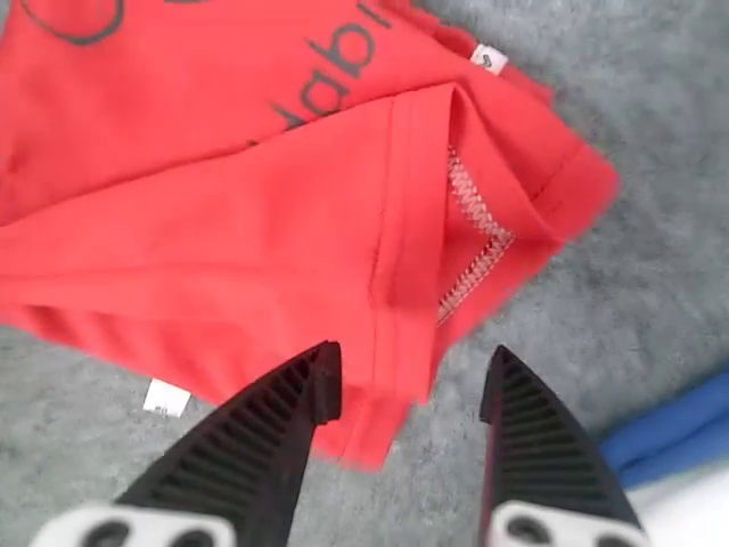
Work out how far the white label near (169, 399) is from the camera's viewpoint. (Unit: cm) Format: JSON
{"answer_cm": 21.2}
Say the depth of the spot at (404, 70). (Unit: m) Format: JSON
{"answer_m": 0.174}
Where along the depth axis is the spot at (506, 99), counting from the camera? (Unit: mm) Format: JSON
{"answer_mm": 172}
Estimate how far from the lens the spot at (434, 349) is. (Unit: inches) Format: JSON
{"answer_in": 7.8}
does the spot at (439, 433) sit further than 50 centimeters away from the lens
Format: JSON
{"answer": false}
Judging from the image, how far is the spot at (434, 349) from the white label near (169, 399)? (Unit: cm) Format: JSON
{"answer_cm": 11.0}
